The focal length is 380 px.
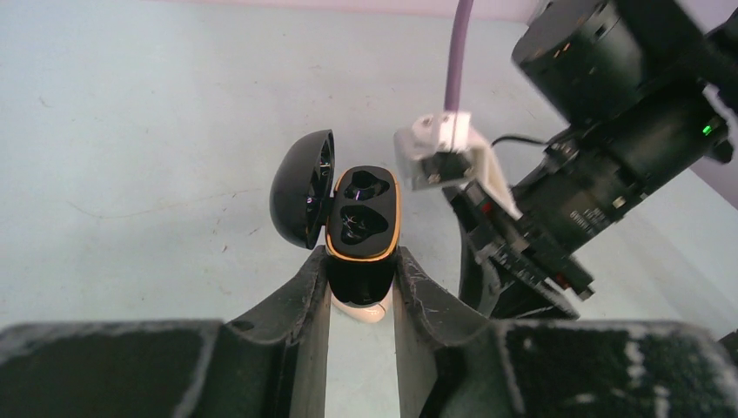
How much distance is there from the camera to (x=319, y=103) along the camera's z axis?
0.500 m

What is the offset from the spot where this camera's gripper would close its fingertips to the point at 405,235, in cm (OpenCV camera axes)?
(3.9, 0.9, 24.7)

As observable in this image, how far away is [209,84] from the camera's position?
468mm

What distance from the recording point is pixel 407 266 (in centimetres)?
12.2

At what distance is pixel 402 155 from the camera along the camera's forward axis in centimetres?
20.3

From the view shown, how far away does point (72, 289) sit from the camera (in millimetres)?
283

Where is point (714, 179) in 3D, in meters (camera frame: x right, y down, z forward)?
(0.596, -0.052, 0.643)

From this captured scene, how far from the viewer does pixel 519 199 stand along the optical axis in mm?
233

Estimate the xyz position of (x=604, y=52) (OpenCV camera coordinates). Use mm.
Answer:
(111, -75, 176)

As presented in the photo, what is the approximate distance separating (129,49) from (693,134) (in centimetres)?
57.8

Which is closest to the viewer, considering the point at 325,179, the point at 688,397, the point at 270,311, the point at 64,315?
the point at 688,397

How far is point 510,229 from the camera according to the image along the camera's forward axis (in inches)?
8.21

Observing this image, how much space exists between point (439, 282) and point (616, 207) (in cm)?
18.9

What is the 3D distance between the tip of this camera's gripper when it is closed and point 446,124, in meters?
0.076

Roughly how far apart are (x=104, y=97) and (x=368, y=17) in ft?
1.531

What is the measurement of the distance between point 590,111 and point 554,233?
0.071 m

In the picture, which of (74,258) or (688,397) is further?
(74,258)

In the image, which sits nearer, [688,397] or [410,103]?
[688,397]

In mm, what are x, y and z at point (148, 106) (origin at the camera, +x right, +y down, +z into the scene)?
(-253, -117, 420)

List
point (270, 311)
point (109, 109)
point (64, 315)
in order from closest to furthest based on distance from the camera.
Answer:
point (270, 311) < point (64, 315) < point (109, 109)

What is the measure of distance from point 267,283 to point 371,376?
0.117 meters

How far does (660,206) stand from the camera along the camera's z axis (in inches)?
21.52

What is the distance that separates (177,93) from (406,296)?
1.480 ft

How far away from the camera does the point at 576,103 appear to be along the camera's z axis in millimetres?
193

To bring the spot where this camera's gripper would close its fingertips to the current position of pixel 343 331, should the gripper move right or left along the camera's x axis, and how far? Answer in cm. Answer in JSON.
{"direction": "left", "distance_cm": 2.2}

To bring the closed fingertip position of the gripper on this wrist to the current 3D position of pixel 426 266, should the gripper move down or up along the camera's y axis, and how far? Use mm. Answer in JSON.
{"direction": "down", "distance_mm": 40}

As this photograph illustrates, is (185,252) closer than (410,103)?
Yes
